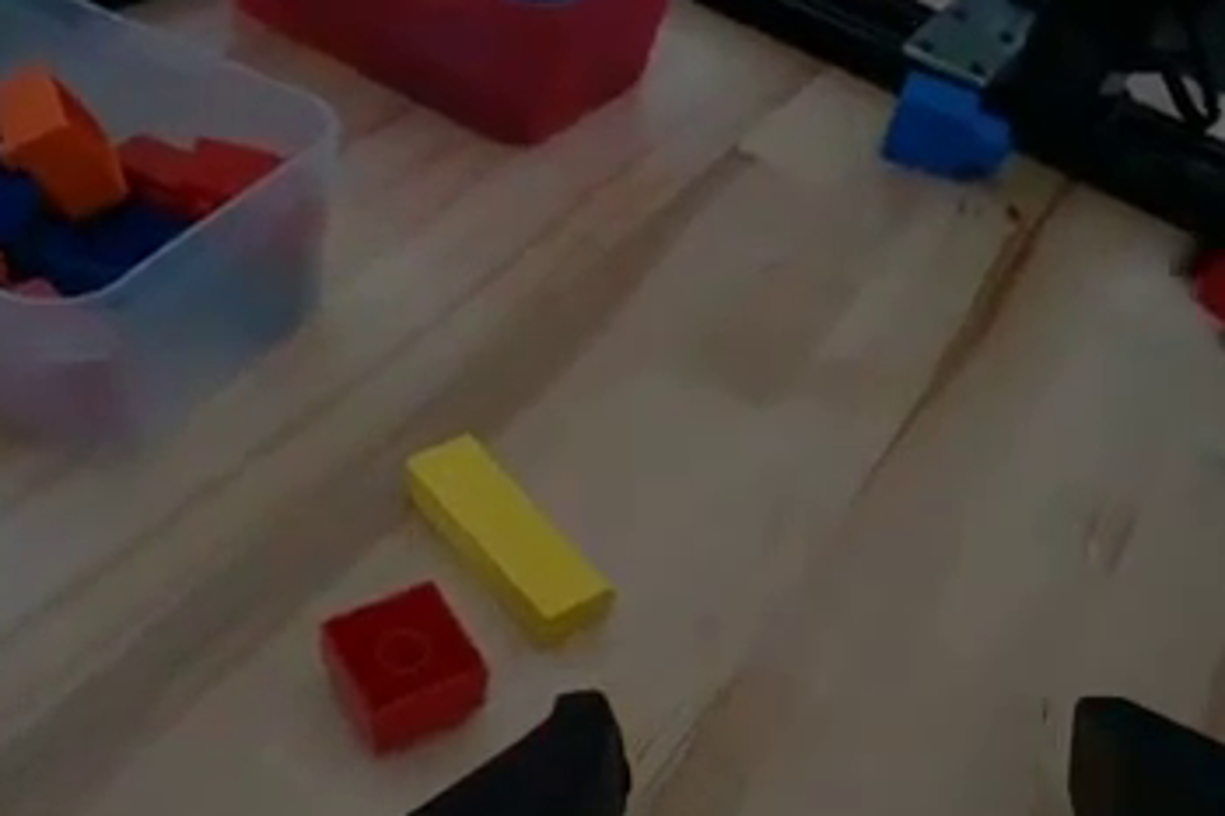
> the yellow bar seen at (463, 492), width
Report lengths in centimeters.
About 2.5 centimeters
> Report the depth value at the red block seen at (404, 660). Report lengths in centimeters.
About 29.3 centimeters
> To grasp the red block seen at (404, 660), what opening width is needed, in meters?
About 0.035 meters
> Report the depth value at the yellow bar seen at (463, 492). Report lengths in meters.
About 0.340 meters
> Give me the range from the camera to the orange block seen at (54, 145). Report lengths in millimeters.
About 338 millimeters
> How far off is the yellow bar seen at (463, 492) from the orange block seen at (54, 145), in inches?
About 6.4 inches
